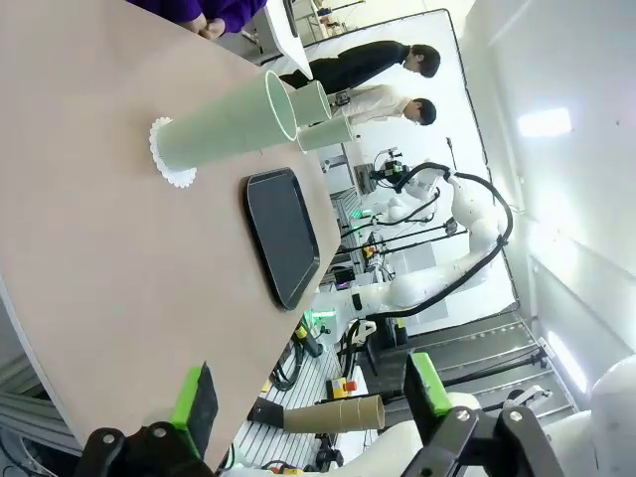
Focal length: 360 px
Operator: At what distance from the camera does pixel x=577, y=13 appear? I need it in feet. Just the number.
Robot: 5.5
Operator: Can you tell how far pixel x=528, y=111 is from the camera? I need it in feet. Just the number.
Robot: 9.5
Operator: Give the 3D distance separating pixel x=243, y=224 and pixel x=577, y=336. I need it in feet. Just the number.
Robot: 12.1
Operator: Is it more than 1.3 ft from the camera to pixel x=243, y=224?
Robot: yep
